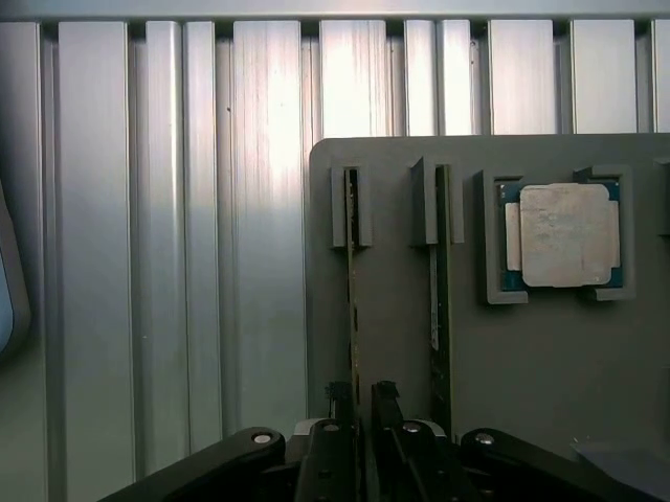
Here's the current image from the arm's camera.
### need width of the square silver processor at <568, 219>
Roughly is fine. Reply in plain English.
The square silver processor at <568, 219> has a width of 43 mm.

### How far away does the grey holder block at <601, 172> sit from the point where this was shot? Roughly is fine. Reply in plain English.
The grey holder block at <601, 172> appears at a camera distance of 174 mm.

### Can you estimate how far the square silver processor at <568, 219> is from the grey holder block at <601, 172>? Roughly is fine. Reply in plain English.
The distance separating the grey holder block at <601, 172> and the square silver processor at <568, 219> is roughly 26 mm.

